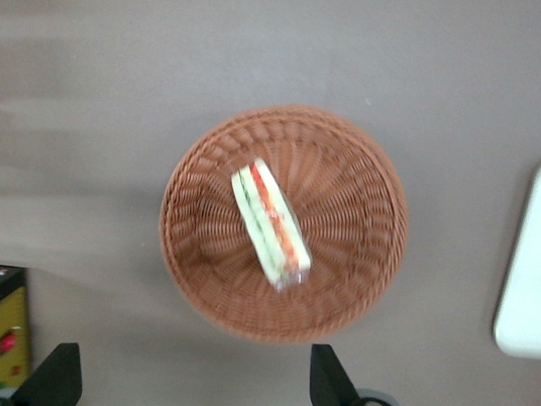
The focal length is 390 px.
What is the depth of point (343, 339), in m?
0.56
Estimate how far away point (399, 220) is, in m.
0.46
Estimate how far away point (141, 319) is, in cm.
57.1
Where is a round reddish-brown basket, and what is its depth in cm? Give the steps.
Location: (338, 179)
Endpoints: (182, 291), (386, 155)
Size in the image = sqrt((386 - 182)^2 + (291 - 155)^2) = 245 px
Actual size ≈ 29.3 cm
Depth = focal length * actual size / size in the image = 390 * 29.3 / 245 = 46.6 cm
